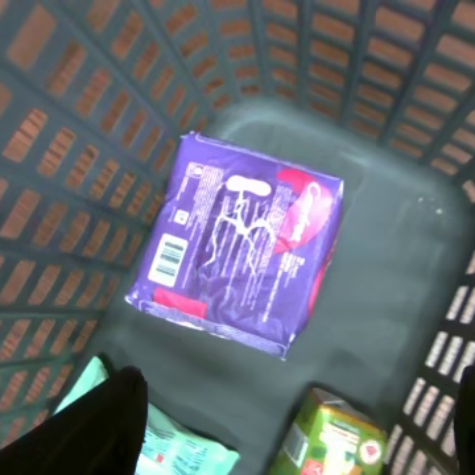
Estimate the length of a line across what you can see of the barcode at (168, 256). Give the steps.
Physical size: about 3.2 cm
Endpoints: (160, 282), (175, 236)
Size in the image = sqrt((175 - 160)^2 + (282 - 236)^2) = 48 px
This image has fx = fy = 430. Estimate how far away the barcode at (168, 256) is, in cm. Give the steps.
Depth = focal length * physical size / size in the image = 430 * 3.2 / 48 = 28.7 cm
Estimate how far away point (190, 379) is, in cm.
33.1
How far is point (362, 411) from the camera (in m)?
0.32
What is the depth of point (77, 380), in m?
0.32
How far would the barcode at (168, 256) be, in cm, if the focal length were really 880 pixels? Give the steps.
Depth = focal length * physical size / size in the image = 880 * 3.2 / 48 = 58.7 cm
